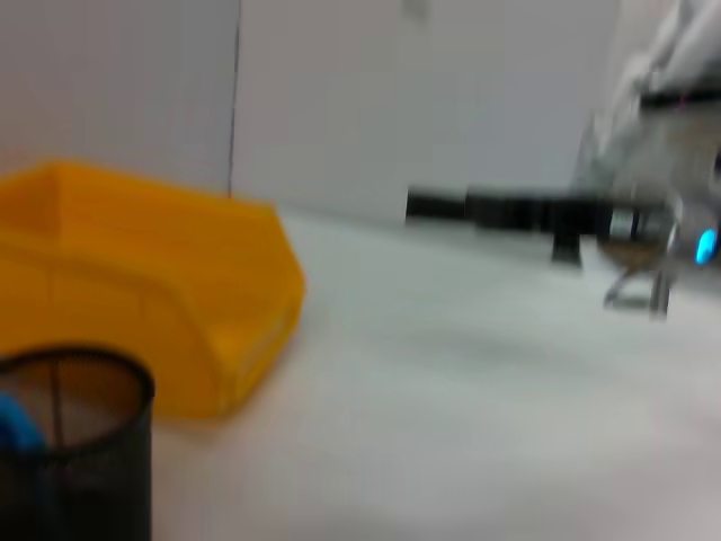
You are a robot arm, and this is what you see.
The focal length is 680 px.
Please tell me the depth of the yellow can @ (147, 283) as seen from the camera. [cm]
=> 39.9
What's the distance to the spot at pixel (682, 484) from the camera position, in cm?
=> 46.6
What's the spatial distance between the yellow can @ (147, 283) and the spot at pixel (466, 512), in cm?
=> 23.3
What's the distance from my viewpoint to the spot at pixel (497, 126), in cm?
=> 73.7
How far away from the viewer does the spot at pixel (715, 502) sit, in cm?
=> 45.3
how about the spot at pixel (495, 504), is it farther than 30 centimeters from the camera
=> yep
